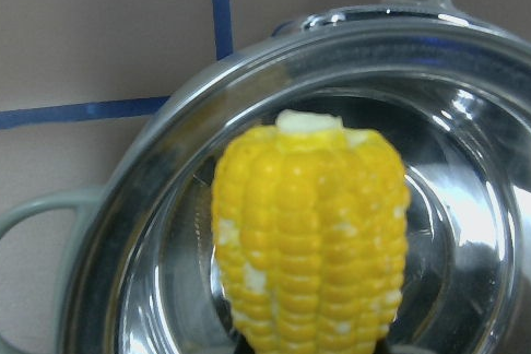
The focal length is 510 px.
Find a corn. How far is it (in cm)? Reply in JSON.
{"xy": [310, 192], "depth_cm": 11.8}
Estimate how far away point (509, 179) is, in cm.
23.6
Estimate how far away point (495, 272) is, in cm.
25.7
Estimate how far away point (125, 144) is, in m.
0.287
